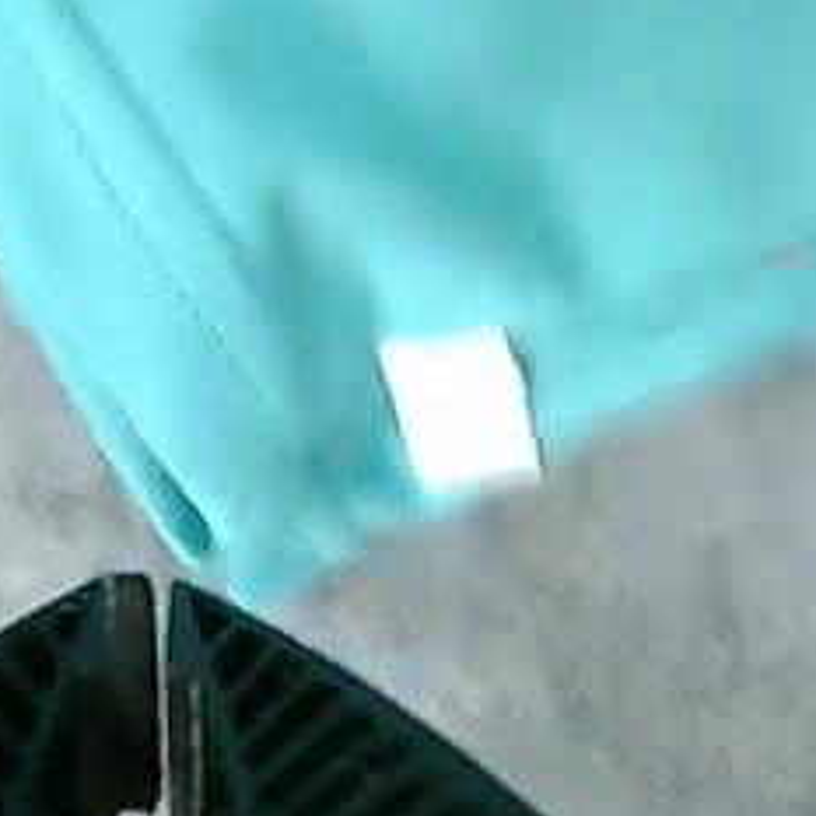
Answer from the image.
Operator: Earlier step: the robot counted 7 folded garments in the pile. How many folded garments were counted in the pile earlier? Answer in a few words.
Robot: 7 folded garments
Operator: Work out how far the white tag located at (460,411) is from the camera's viewpoint. I need it in centimeters. Roughly is fine. Number only.
Robot: 19
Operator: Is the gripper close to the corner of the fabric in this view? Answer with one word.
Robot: Yes
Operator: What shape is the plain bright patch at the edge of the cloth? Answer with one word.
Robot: Rectangle
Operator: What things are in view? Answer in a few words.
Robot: turquoise cloth, white tag, black gripper fingers, grey surface
